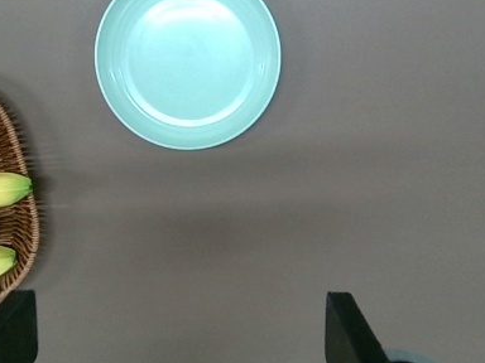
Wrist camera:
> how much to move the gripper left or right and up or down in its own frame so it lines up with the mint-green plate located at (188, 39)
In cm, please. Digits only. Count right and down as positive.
(-1.7, -11.5)
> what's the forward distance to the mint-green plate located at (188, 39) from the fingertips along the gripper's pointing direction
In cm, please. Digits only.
38.3
